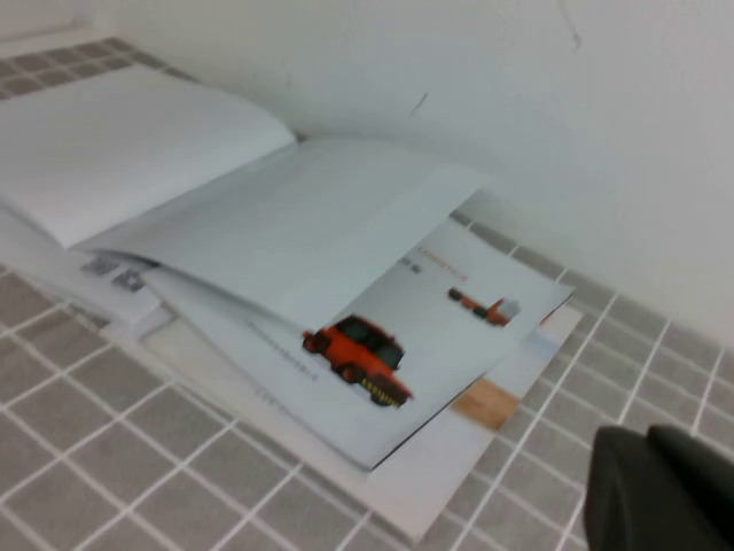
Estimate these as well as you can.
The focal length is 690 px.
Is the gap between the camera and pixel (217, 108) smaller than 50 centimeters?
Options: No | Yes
No
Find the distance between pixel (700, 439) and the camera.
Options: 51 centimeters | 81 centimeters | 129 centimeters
51 centimeters
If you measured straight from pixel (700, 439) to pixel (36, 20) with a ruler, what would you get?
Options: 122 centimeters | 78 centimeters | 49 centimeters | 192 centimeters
78 centimeters
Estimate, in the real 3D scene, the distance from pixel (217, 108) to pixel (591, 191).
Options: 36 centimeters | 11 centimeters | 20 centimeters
36 centimeters
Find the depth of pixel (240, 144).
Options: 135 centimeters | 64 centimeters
64 centimeters
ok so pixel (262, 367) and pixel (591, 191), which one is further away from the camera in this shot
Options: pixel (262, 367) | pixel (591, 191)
pixel (591, 191)
